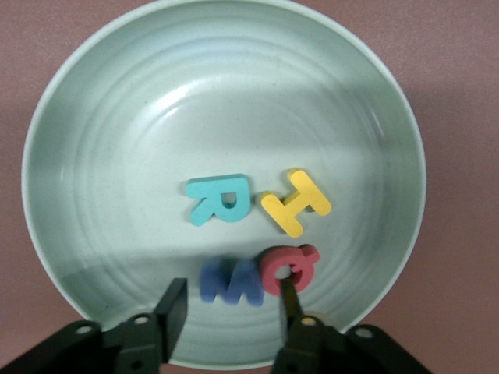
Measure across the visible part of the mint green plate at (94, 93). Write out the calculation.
Physical span ~ 19.4 cm
Edge pixels: (22, 185), (425, 185)
Span in pixels = 425 - 22 = 403 px
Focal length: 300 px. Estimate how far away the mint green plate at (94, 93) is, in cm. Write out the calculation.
Distance from the camera = focal length * physical span / span in pixels = 300 * 19.4 / 403 = 14.4 cm
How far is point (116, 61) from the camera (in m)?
0.137
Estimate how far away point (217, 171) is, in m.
0.167
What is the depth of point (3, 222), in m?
0.171
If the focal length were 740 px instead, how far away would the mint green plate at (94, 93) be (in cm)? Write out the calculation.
Distance from the camera = focal length * physical span / span in pixels = 740 * 19.4 / 403 = 35.6 cm
